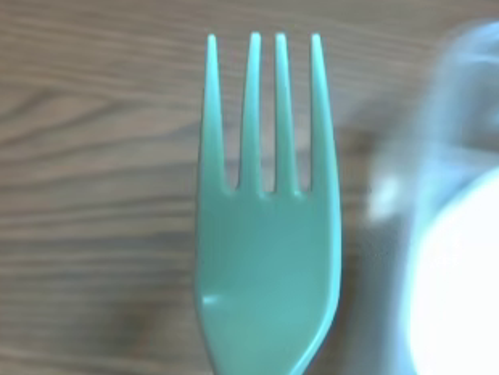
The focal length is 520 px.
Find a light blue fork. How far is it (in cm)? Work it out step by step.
Position in the image: (268, 234)
Endpoints: (195, 286), (338, 286)
Size in the image = 338 - 195 = 143 px
Physical size ~ 2.6 cm
Distance = focal length * physical size / size in the image = 520 * 2.6 / 143 = 9.5 cm
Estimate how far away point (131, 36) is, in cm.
24.6
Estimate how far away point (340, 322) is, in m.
0.251
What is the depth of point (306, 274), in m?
0.096
